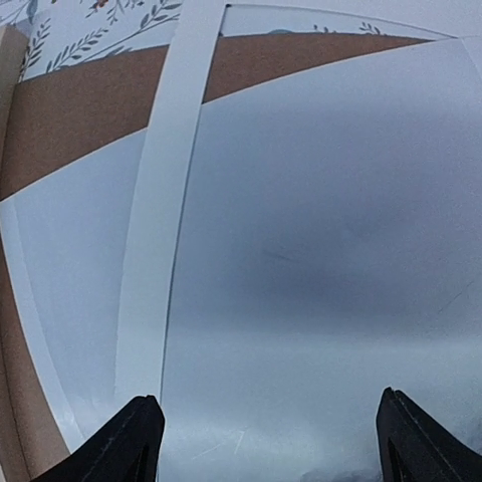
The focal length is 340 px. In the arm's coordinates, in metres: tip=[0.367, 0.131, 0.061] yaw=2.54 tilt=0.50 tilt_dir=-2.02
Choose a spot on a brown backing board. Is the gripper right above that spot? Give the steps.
Brown backing board: pixel (72, 110)
Where the gripper would land: (277, 364)
Error right in the image ≈ -0.109 m
Error up in the image ≈ 0.131 m
Image right, in the arm's axes = (cos(yaw), sin(yaw)) = (cos(2.54), sin(2.54)) = (-0.824, 0.566)
Image up, in the arm's axes = (-sin(yaw), cos(yaw)) = (-0.566, -0.824)
Move = error right × image right + error up × image up = -0.109 × (-0.824, 0.566) + 0.131 × (-0.566, -0.824) = (0.016, -0.170) m
Goal = tip + move = (0.367, 0.131) + (0.016, -0.170) = (0.383, -0.039) m
Length of the move = √(0.016² + (-0.170)²) = 0.171 m
Lined up (within 0.02 m)? 0.171 ≥ 0.02, so no
